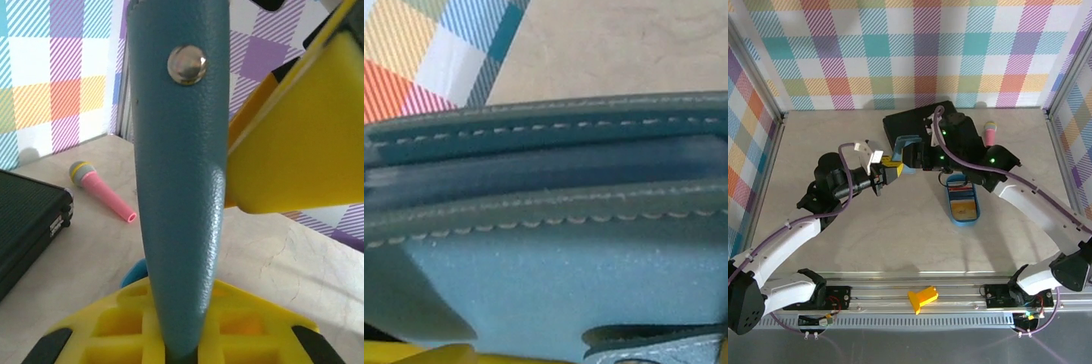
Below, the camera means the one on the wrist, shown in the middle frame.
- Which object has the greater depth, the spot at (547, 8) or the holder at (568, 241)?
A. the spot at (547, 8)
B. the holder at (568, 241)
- A
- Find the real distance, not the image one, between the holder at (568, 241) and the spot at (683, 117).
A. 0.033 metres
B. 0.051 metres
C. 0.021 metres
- C
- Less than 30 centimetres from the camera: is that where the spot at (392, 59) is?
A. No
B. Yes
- A
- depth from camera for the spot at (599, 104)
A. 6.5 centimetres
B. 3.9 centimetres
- A
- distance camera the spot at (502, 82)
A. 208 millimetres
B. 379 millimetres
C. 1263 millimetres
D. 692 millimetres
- D
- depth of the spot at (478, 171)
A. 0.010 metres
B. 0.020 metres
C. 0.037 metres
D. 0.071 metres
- D
